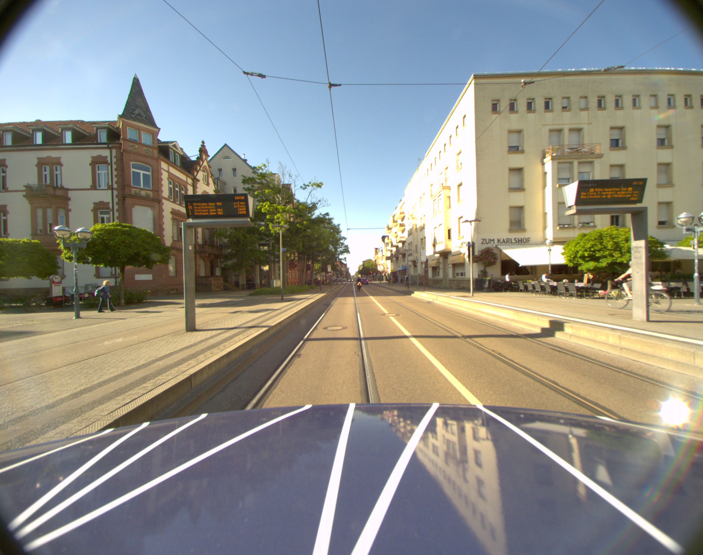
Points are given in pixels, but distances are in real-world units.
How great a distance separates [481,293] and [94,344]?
20.7 metres

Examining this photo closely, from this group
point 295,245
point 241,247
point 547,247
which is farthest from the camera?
point 241,247

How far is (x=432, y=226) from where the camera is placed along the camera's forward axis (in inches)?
1311

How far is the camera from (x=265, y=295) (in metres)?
22.0

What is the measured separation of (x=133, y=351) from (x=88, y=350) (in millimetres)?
1426

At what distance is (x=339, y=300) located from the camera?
60.3 feet

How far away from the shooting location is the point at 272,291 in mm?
22380

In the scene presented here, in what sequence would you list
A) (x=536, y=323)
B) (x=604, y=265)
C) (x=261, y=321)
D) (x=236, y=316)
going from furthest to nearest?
(x=604, y=265) > (x=236, y=316) > (x=261, y=321) > (x=536, y=323)

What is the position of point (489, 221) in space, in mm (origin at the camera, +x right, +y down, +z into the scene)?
(11708, -5018, 21136)

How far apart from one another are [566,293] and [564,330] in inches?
433

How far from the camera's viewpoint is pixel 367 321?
9.41 meters

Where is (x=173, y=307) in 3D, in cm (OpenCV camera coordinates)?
(-1084, 167, 1494)

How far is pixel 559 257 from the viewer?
62.4 ft

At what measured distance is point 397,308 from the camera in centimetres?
1278

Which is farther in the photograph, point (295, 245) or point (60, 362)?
point (295, 245)

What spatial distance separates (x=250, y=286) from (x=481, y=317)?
3589 centimetres

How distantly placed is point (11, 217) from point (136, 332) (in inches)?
1109

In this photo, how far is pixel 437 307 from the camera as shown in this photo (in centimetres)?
1259

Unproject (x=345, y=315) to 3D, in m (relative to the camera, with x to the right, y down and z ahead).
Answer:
(-0.33, 1.56, 10.97)

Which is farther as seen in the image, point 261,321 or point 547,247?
point 547,247

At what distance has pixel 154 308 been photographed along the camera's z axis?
584 inches

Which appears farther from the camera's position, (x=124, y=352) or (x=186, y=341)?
(x=186, y=341)

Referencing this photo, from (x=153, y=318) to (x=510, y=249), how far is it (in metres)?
24.1
